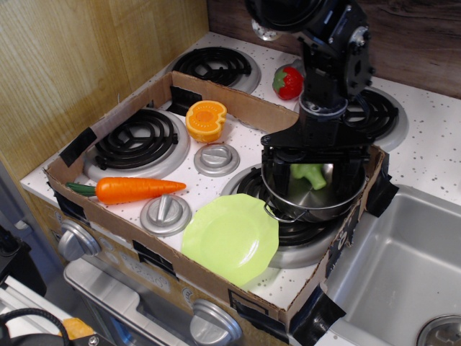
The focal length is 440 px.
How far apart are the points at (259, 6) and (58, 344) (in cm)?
23.8
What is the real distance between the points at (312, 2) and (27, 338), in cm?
26.5
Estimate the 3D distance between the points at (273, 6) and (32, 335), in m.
0.24
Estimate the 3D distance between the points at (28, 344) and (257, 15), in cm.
24.4
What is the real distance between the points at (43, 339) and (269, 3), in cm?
24.1
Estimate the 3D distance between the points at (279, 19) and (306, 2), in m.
0.02
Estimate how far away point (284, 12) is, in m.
0.25
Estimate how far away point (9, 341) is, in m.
0.19
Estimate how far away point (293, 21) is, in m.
0.26
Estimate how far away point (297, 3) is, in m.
0.25
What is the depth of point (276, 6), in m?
0.24
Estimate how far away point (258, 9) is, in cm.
26.3
